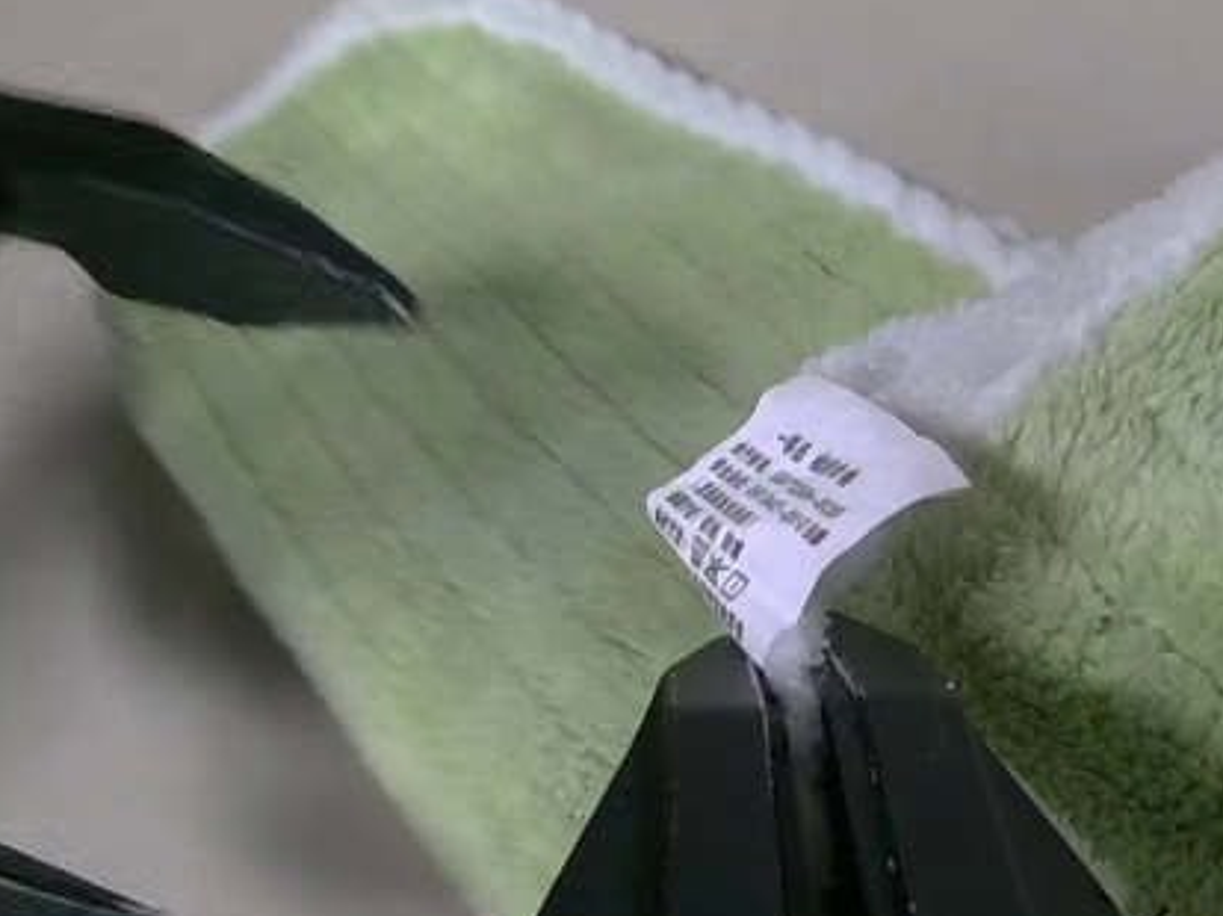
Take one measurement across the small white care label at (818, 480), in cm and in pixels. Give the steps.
Physical size ~ 2.3 cm
Endpoints: (697, 589), (892, 414)
Apparent size = sqrt((892 - 697)**2 + (589 - 414)**2) = 262 px
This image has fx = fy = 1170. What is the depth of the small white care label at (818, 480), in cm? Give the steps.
Depth = focal length * physical size / apparent size = 1170 * 2.3 / 262 = 10.3 cm
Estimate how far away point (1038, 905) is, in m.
0.063
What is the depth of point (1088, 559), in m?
0.106
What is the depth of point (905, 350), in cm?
12.9
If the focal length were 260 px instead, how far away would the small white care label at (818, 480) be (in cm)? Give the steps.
Depth = focal length * physical size / apparent size = 260 * 2.3 / 262 = 2.3 cm
